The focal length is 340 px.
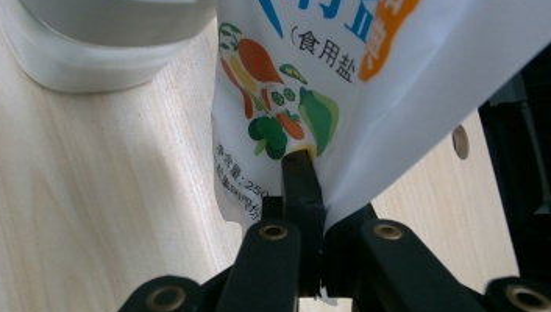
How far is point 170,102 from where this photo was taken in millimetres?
206

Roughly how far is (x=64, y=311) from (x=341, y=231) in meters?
0.150

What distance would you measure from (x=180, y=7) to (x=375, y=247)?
0.094 m

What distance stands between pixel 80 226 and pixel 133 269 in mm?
35

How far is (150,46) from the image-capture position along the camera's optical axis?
0.430ft

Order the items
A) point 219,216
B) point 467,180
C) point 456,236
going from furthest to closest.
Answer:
point 467,180 → point 456,236 → point 219,216

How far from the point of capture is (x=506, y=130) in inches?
43.71

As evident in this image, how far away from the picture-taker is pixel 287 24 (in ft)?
0.272

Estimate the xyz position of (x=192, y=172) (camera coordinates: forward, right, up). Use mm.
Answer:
(208, -51, -10)

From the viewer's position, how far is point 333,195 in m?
0.080

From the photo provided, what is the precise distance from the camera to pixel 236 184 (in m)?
0.147

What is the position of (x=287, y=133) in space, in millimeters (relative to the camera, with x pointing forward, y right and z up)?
(108, 4, 7)

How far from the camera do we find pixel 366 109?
0.225ft

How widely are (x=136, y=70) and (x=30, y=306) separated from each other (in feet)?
0.392

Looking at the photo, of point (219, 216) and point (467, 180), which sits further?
point (467, 180)

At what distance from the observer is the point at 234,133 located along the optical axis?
13.5cm

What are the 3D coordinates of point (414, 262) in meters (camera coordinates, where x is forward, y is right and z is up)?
(0.062, 0.026, -0.020)

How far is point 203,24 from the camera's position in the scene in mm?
125

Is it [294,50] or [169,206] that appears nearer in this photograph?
[294,50]

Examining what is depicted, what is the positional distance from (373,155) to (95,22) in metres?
0.095

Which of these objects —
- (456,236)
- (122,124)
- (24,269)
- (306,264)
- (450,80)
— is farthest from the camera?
(456,236)

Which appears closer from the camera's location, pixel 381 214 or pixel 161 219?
pixel 161 219

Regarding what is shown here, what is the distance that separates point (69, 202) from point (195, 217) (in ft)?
0.221
